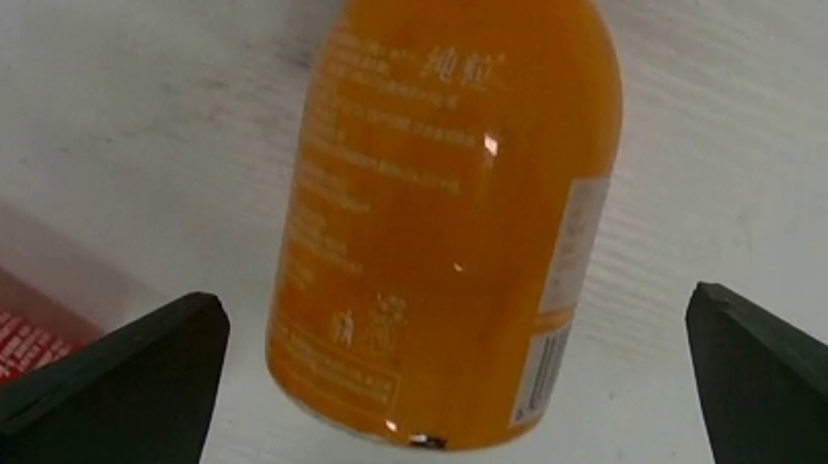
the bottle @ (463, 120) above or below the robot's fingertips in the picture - Above
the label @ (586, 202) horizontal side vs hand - Right
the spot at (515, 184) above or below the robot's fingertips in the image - Above
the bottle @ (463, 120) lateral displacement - 0.2 cm to the right
